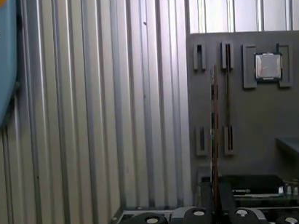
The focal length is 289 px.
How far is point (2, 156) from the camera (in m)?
0.395
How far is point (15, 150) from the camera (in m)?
0.394
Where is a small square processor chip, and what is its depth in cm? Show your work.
Pixel: (267, 67)
Edge pixels: (268, 52), (268, 80)
Size in the image = 80 − 52 = 28 px
Real size ≈ 3.6 cm
Distance from the camera = focal length × real size / size in the image = 289 × 3.6 / 28 = 37.2 cm
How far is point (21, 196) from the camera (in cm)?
39.9
